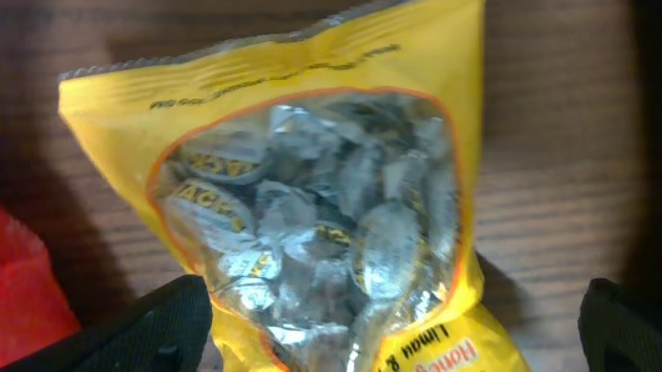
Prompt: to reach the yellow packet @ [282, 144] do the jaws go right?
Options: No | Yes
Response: No

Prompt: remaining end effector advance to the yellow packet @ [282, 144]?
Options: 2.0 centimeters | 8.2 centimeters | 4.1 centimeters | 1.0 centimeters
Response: 2.0 centimeters

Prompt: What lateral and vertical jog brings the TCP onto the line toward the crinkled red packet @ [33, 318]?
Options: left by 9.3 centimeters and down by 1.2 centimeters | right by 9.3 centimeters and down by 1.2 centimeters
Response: left by 9.3 centimeters and down by 1.2 centimeters

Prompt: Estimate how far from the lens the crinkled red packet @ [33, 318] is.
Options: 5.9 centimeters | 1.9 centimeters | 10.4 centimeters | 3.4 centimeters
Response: 10.4 centimeters

